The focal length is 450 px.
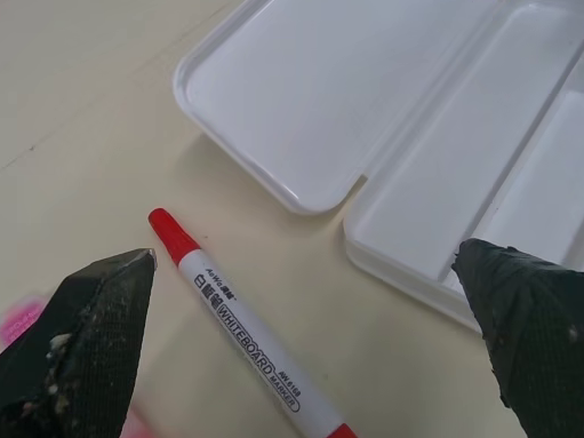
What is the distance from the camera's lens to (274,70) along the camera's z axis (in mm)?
191

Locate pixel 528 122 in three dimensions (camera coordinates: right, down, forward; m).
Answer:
(0.115, -0.047, 0.223)

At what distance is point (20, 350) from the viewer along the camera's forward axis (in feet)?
0.20

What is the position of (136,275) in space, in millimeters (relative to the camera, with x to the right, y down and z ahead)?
(-32, 12, 91)

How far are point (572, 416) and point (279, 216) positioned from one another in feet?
0.49

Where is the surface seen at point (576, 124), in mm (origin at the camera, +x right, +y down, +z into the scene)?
(137, -46, 221)

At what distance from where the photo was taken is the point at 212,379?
170 millimetres

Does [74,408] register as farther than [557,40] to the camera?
No

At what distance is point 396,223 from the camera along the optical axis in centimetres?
19.7

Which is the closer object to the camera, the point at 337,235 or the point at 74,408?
the point at 74,408

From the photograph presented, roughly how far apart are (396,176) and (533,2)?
16.1 cm

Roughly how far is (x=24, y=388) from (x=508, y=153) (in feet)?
0.70

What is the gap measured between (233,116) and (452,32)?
135 mm

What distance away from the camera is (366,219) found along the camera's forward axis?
0.658 ft

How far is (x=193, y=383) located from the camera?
17.0 cm

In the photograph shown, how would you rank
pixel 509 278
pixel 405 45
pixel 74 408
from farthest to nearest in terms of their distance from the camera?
1. pixel 405 45
2. pixel 509 278
3. pixel 74 408

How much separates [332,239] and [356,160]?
37mm

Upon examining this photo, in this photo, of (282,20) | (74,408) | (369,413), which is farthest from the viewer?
(282,20)

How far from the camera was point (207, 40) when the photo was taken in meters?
0.18

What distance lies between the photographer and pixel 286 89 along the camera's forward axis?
192 mm

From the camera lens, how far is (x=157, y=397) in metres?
0.17

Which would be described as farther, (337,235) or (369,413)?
(337,235)

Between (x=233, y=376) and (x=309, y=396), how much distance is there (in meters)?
0.03
